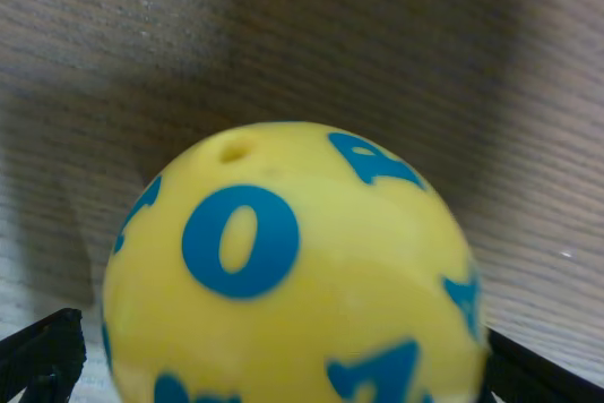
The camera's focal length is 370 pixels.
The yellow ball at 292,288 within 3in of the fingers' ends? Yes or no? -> Yes
